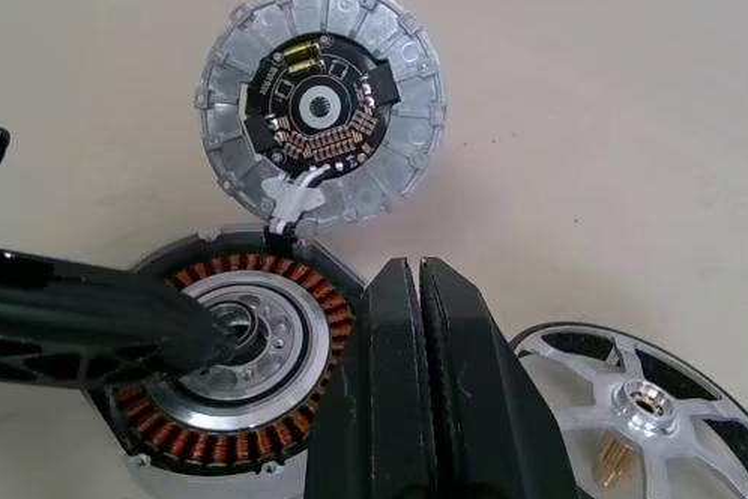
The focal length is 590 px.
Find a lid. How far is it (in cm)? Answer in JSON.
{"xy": [320, 101], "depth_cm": 21.2}
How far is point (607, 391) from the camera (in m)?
0.17
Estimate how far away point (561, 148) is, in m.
0.29
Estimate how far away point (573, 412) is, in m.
0.16
